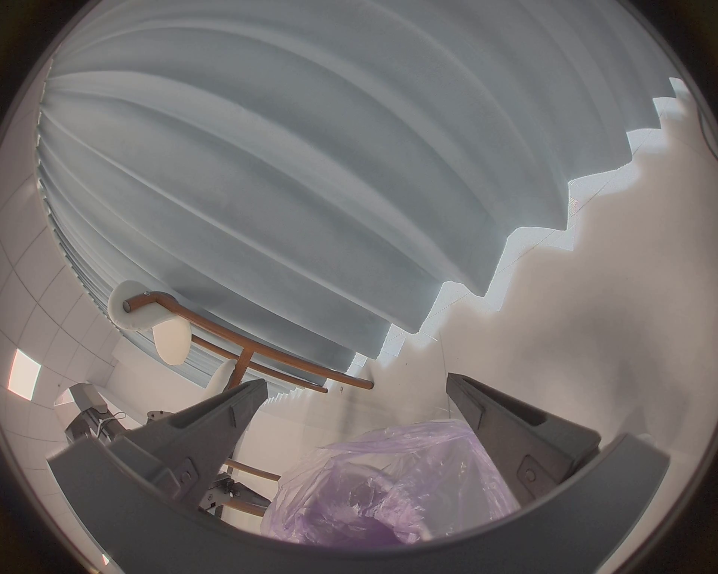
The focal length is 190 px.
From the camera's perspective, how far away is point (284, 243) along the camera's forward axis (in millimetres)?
354

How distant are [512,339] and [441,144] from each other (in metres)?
0.356

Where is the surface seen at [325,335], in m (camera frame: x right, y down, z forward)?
(-0.094, 0.133, 0.531)

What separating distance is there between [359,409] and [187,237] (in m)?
0.705

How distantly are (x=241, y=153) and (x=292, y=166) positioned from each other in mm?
113

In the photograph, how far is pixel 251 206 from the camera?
0.323m

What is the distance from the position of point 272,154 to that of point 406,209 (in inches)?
10.38

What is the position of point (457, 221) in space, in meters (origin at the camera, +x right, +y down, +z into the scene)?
(0.175, -0.117, 0.311)

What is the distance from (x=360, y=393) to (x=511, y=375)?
1.587ft

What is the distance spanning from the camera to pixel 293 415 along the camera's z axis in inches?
38.94

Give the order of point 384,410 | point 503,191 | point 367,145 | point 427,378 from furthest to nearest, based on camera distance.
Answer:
1. point 384,410
2. point 427,378
3. point 503,191
4. point 367,145

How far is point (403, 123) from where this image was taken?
247 millimetres

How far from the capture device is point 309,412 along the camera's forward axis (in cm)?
84.7

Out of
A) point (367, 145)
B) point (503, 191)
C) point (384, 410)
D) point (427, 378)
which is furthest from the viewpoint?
point (384, 410)

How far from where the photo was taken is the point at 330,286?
0.399 metres

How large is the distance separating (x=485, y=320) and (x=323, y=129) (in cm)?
44.2

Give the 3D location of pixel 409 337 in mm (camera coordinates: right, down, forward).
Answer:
(149, 145, 549)

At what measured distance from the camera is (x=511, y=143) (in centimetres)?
20.1

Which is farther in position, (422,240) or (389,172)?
(422,240)

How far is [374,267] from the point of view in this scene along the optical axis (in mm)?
416

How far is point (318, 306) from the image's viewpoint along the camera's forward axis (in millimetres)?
515

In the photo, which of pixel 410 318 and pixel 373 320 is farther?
pixel 373 320

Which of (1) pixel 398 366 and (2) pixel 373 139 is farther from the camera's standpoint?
(1) pixel 398 366
